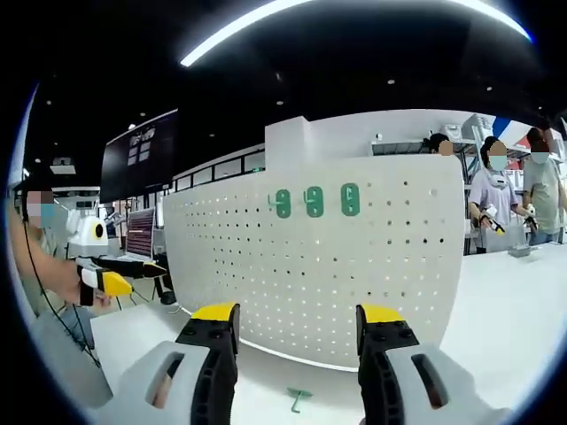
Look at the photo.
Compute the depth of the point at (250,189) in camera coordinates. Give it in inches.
12.6
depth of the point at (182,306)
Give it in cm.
48.5
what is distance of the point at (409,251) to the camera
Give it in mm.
215
